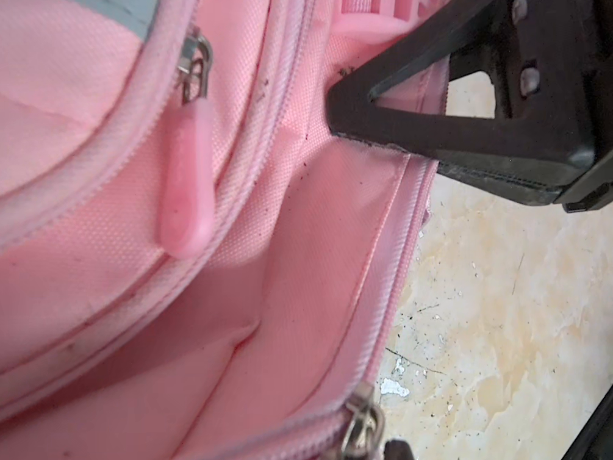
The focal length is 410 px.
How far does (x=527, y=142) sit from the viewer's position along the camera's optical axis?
106mm

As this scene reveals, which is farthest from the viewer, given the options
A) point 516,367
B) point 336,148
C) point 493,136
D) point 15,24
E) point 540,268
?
point 540,268

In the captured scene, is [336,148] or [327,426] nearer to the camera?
[327,426]

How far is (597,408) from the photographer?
324mm

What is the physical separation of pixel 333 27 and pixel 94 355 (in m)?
0.113

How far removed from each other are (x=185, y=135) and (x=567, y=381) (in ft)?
1.128

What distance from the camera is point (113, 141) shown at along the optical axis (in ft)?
0.291

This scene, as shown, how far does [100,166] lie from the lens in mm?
89

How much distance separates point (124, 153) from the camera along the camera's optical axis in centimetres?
9.1

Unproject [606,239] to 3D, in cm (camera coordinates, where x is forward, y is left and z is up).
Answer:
(36.1, -29.4, -0.8)

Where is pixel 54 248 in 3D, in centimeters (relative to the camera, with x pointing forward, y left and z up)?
(9.3, 5.1, -0.4)

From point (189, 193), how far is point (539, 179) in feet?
0.325

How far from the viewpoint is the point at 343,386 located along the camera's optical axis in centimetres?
9.0

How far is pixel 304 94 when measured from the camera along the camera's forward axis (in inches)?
5.12

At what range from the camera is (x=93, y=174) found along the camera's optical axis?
0.291 feet

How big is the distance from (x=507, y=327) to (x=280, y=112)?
0.778ft

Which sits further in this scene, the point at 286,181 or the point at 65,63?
the point at 286,181
